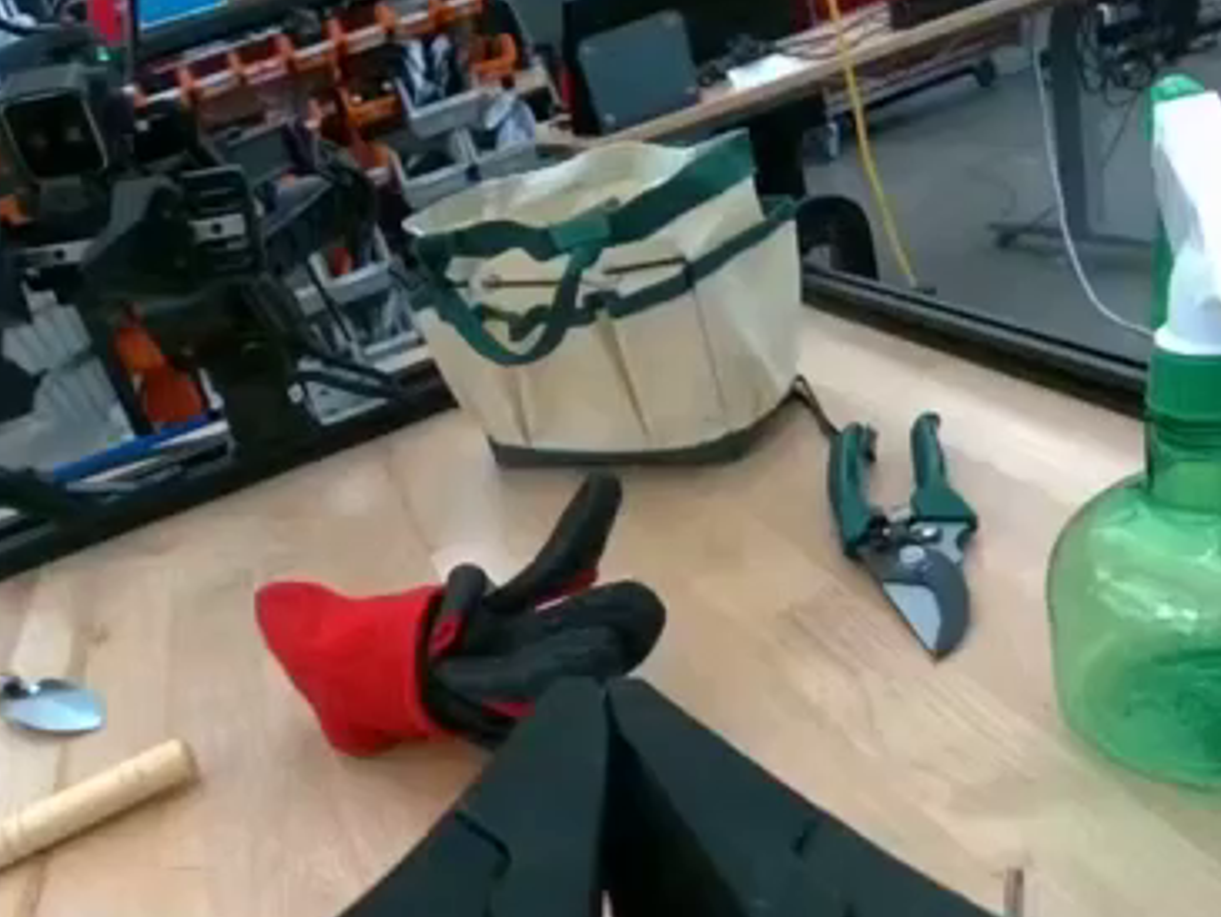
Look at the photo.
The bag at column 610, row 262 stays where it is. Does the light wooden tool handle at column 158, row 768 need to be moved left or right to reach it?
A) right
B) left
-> A) right
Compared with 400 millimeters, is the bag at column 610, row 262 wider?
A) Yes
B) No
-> B) No
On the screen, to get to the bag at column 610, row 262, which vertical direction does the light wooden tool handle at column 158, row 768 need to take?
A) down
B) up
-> B) up
